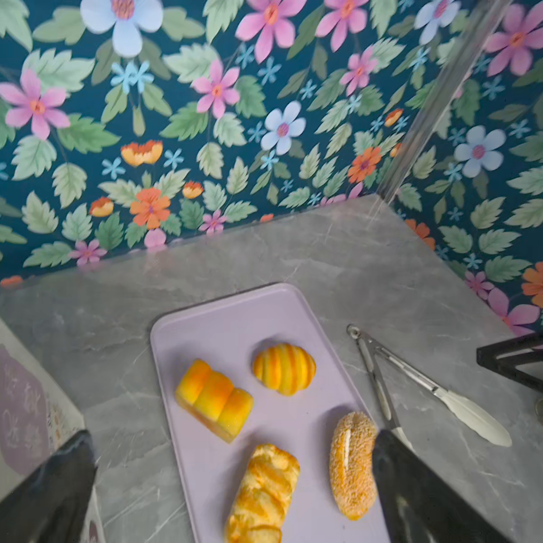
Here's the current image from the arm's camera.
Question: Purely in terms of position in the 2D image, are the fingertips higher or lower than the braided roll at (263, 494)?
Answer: higher

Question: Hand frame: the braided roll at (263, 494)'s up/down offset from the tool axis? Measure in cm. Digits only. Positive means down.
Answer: 26.6

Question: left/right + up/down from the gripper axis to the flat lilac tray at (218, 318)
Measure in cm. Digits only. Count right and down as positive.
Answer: (-3.3, 20.4)

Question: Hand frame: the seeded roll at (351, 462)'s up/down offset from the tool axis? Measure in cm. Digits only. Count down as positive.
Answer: 26.3

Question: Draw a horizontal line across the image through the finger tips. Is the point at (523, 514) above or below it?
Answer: below

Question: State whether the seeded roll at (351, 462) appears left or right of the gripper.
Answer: right

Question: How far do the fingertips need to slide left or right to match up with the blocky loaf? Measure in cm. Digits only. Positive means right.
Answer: -2.9

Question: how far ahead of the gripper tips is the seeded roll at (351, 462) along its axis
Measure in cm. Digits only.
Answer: 16.4

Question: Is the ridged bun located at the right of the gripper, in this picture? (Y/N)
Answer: Y

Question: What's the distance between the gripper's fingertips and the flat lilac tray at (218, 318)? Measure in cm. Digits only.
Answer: 41.4

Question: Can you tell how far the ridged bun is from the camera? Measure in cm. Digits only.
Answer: 42.6

